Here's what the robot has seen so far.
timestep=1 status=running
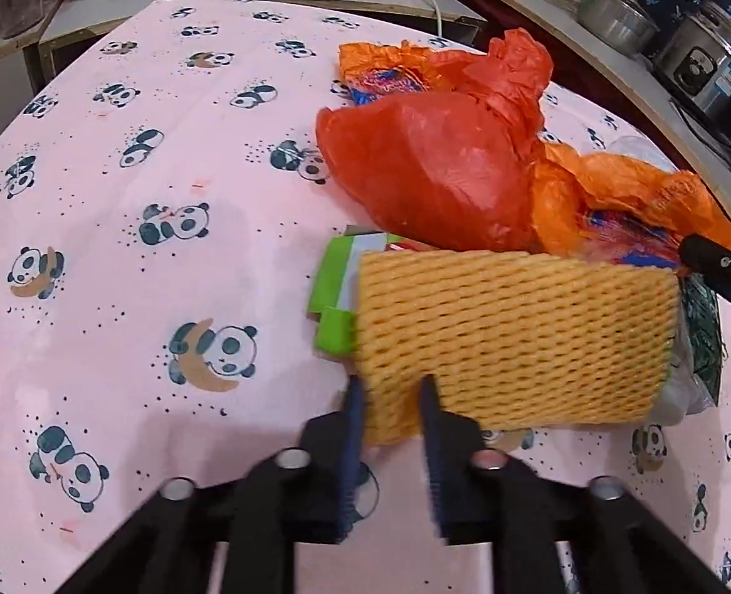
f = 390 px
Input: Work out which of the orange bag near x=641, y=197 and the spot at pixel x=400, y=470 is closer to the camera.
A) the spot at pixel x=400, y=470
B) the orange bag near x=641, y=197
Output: A
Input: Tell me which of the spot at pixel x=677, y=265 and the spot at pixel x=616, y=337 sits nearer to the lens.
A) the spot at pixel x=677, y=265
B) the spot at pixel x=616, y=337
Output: B
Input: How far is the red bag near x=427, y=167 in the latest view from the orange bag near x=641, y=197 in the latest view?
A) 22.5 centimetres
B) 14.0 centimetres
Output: B
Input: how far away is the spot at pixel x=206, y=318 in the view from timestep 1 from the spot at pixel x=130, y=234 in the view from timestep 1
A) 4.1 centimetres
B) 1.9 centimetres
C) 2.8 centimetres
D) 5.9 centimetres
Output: D
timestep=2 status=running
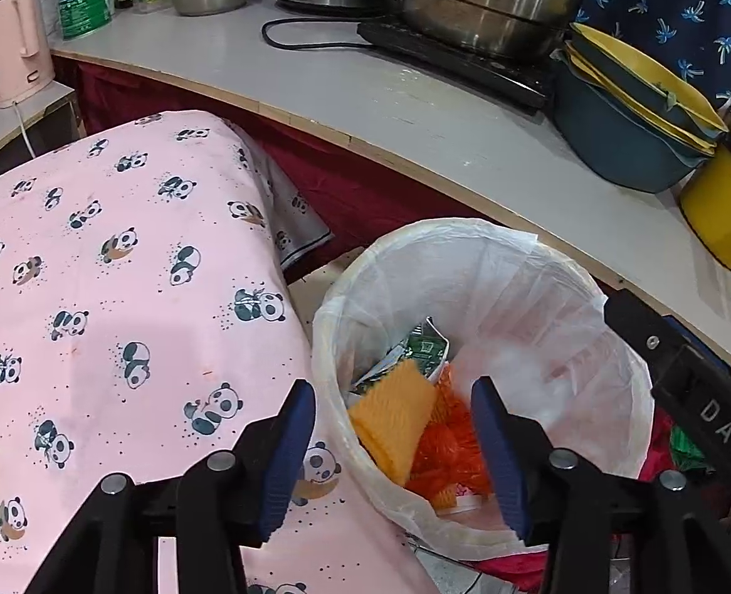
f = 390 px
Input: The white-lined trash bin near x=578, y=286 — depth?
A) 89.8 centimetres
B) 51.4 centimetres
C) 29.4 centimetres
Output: C
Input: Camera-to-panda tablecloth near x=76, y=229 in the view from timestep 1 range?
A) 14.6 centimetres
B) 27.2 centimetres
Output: A
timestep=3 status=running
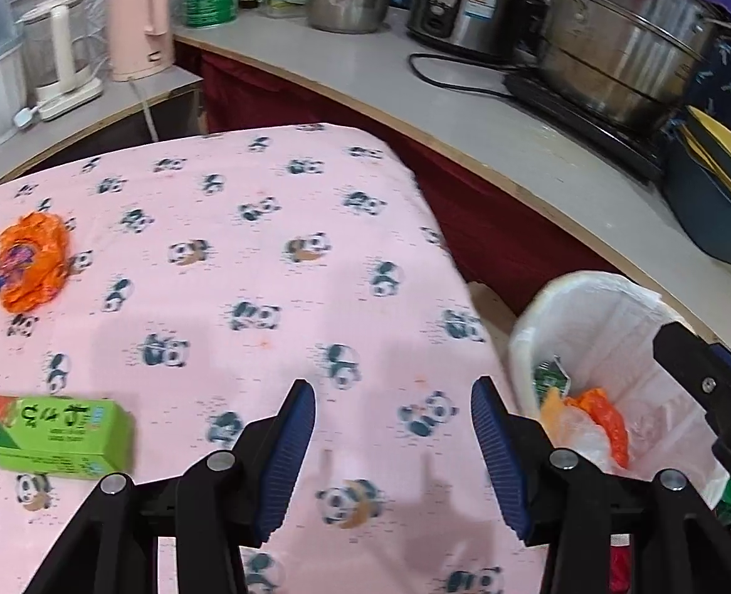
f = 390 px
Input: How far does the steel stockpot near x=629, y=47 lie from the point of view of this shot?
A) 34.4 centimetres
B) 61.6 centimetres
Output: A
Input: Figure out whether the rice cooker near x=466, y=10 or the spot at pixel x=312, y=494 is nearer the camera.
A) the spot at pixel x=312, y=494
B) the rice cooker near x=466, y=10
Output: A
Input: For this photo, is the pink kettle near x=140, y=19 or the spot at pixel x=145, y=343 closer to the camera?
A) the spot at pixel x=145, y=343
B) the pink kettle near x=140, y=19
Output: A
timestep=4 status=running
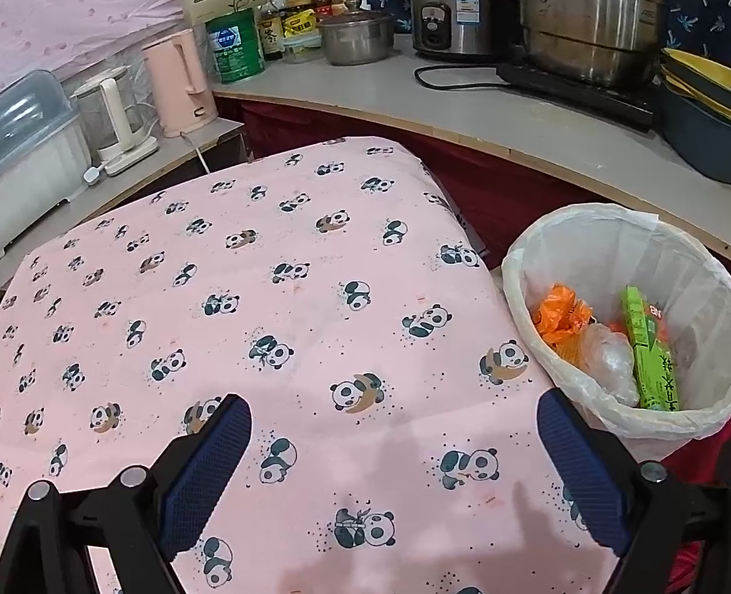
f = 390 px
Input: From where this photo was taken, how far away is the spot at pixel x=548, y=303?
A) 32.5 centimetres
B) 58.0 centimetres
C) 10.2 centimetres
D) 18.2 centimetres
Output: A
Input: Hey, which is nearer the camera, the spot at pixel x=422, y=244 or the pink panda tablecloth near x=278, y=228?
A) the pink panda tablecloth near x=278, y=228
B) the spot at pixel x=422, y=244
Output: B
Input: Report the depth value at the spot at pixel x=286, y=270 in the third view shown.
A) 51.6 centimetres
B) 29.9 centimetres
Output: B
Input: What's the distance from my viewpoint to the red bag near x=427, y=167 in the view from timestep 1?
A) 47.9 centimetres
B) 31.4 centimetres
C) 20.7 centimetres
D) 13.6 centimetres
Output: D
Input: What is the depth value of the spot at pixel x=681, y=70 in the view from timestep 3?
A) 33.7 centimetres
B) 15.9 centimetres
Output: A
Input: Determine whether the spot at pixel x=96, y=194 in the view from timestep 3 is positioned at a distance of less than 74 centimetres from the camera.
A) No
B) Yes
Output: B
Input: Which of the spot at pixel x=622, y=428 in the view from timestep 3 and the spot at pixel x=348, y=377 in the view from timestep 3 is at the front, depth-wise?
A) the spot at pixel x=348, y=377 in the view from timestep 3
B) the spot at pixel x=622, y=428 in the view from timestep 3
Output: A
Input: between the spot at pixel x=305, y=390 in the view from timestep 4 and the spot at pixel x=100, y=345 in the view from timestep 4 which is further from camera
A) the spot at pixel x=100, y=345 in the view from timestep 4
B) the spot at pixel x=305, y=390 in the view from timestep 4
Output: A
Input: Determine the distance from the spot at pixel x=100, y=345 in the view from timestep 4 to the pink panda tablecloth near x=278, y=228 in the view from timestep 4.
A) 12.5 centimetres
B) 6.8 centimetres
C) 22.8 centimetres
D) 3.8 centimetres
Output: C
